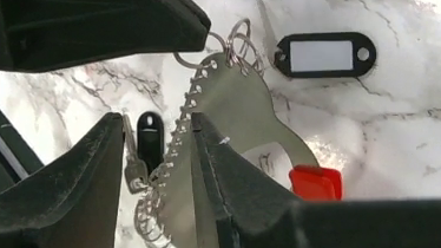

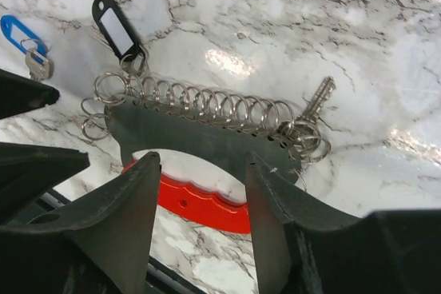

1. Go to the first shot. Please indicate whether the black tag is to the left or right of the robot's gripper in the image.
Right
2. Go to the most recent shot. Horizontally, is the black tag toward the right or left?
Left
